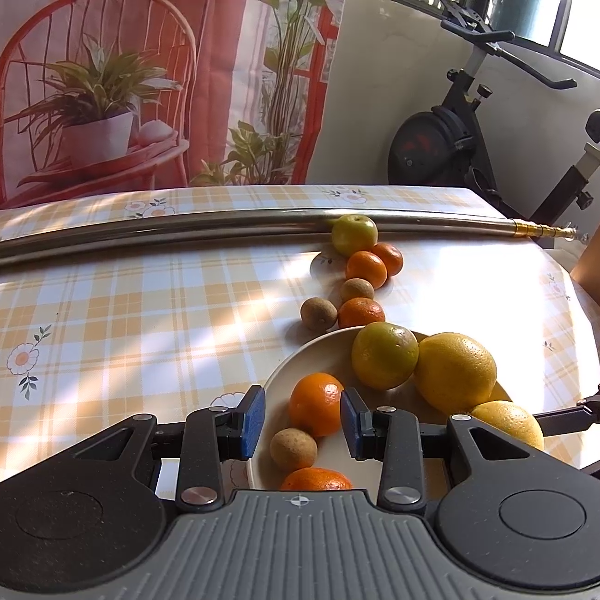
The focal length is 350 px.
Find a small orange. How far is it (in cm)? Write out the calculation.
Location: (364, 265)
Edges: (347, 261), (387, 276)
Size in pixels = sqrt((387 - 347)^2 + (276 - 261)^2) = 43 px
True size: about 4.0 cm
Depth = focal length * true size / size in pixels = 350 * 4.0 / 43 = 32.6 cm
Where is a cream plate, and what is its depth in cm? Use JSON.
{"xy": [328, 353], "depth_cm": 23.7}
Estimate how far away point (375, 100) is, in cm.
127.8
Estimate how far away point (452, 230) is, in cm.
43.3
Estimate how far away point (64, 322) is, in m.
0.24
